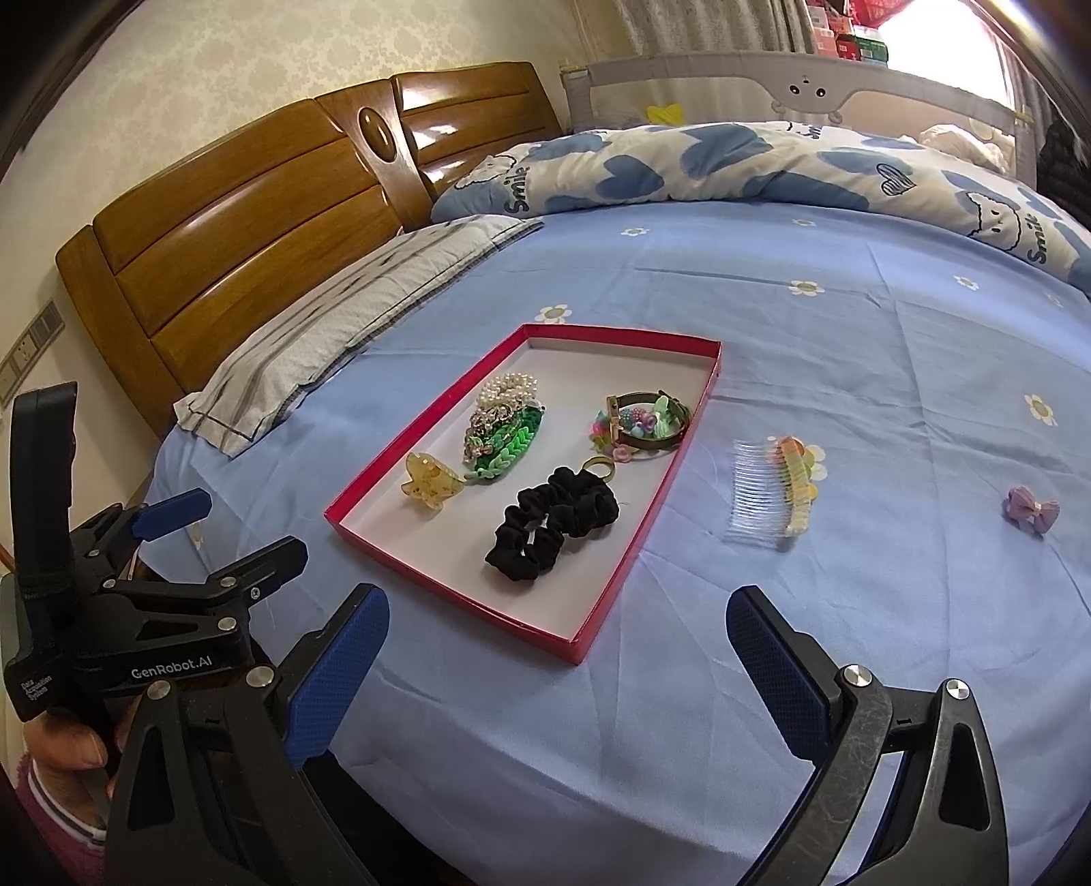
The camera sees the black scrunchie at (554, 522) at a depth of 9.4 in.
